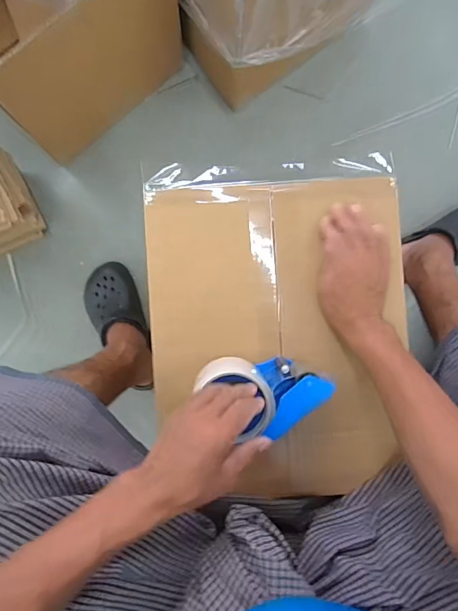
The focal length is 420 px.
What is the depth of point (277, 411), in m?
0.442
